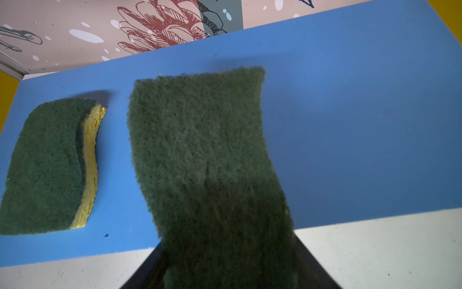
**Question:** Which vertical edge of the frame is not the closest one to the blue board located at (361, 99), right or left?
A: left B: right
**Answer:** A

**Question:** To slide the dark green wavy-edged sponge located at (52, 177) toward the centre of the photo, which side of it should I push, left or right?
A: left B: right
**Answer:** A

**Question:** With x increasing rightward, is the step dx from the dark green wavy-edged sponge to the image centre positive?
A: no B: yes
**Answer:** B

